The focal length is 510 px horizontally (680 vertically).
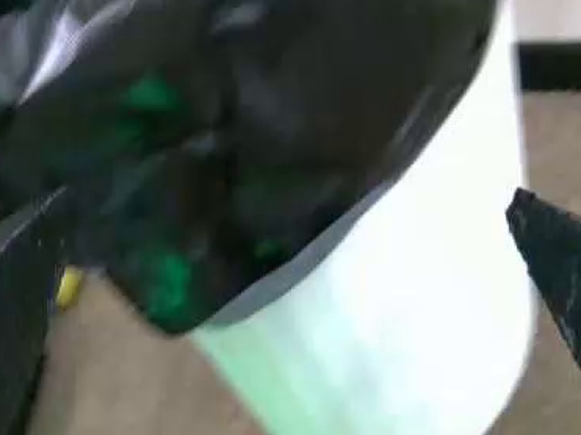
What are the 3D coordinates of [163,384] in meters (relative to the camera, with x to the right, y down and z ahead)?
(-0.144, 0.141, 0.563)

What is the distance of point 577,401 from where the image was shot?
46.3 centimetres

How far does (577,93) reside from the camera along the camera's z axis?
2.011ft

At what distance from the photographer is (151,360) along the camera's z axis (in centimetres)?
57.9

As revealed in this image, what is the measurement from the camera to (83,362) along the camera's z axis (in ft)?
1.959

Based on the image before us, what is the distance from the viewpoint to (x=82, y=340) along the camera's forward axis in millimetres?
613

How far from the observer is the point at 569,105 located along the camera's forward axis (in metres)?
0.606

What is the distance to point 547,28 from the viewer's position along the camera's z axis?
0.591 meters

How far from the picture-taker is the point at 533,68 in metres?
0.617

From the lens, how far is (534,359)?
48.7cm
